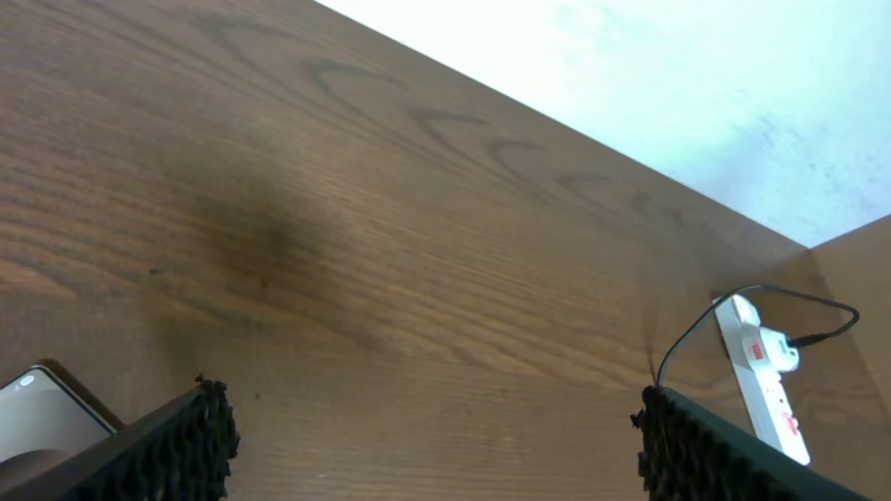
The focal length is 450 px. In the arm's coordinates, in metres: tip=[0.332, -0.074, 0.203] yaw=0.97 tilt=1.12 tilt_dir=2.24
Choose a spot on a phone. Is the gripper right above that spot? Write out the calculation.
Phone: pixel (50, 425)
Spot straight below the gripper: (245, 490)
Error right in the picture ≈ -0.095 m
Error up in the picture ≈ 0.022 m
Picture right, in the arm's axes = (cos(yaw), sin(yaw)) = (cos(0.97), sin(0.97)) = (0.565, 0.825)
Picture up, in the arm's axes = (-sin(yaw), cos(yaw)) = (-0.825, 0.565)
Move = error right · picture right + error up · picture up = -0.095 · (0.565, 0.825) + 0.022 · (-0.825, 0.565) = (-0.072, -0.066) m
Target = tip + move = (0.332, -0.074) + (-0.072, -0.066) = (0.260, -0.140) m
Distance to move = √((-0.072)² + (-0.066)²) = 0.098 m
Lined up (within 0.02 m)? 0.098 ≥ 0.02, so no
